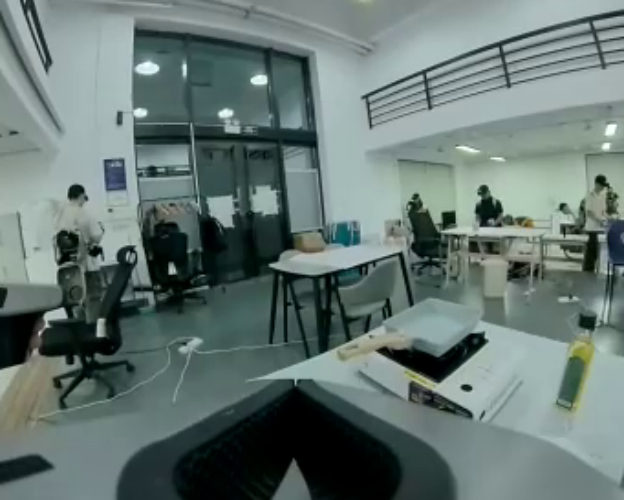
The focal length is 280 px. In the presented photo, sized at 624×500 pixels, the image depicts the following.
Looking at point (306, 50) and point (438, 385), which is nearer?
point (438, 385)

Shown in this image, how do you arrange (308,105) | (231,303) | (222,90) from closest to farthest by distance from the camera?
1. (231,303)
2. (222,90)
3. (308,105)

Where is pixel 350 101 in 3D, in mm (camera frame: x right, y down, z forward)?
(882, -3309, 5715)

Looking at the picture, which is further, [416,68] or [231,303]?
[416,68]

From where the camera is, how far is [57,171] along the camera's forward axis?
2849 mm

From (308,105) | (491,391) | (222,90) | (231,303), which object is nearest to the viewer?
(491,391)

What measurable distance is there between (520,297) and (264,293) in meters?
3.34

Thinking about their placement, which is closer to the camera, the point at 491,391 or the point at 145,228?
the point at 491,391

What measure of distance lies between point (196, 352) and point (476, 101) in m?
5.36

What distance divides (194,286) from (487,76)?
19.759 ft

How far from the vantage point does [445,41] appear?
413.1 centimetres

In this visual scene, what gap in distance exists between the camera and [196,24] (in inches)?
147.97

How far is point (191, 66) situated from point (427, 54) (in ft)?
14.58

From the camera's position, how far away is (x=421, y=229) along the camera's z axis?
12.290 feet

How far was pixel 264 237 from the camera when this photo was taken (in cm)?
503.4

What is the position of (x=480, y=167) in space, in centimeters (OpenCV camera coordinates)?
(497.8, -238.9, 731.2)

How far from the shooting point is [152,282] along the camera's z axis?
12.137 ft

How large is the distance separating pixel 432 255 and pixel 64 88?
226.09 inches

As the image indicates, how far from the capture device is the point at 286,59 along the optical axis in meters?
5.18

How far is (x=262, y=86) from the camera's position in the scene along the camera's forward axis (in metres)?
4.92

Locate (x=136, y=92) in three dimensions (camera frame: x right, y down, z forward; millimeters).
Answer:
(-2827, -2546, 3618)

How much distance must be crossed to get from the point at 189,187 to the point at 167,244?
4.134 ft

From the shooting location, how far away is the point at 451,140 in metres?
5.03
